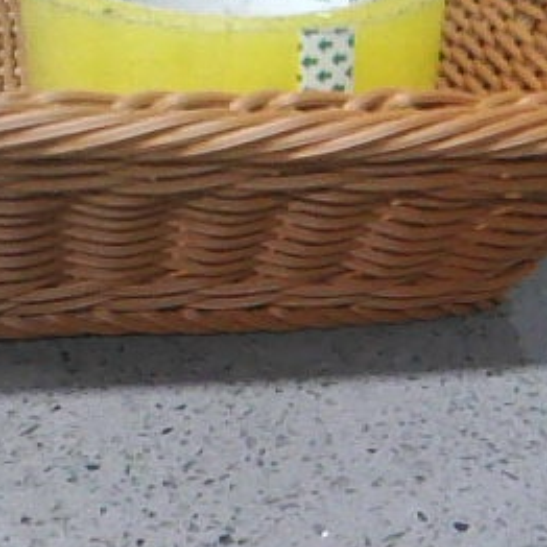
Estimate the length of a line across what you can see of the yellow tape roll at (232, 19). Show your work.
Physical size ≈ 10.3 cm
Opposite edges: (21, 15), (443, 15)
Apparent size = 443 − 21 = 422 px
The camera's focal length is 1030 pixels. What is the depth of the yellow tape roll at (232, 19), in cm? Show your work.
Distance = focal length × physical size / apparent size = 1030 × 10.3 / 422 = 25.1 cm
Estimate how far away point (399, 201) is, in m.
0.21
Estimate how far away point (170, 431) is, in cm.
21.5
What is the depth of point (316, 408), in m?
0.22
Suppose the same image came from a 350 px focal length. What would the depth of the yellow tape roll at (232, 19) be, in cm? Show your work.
Distance = focal length × physical size / apparent size = 350 × 10.3 / 422 = 8.5 cm
